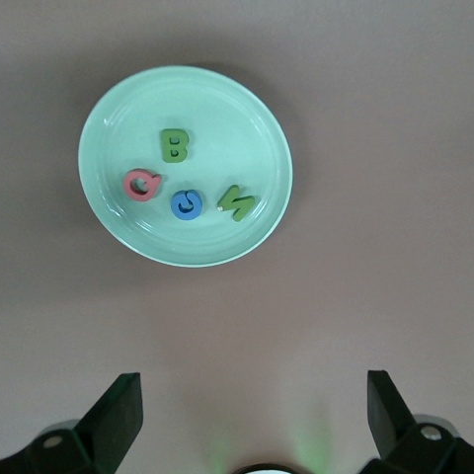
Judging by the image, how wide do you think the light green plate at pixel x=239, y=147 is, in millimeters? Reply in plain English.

The light green plate at pixel x=239, y=147 is approximately 196 mm in width.

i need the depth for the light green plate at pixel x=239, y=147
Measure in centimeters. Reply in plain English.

The depth of the light green plate at pixel x=239, y=147 is 37.2 cm.

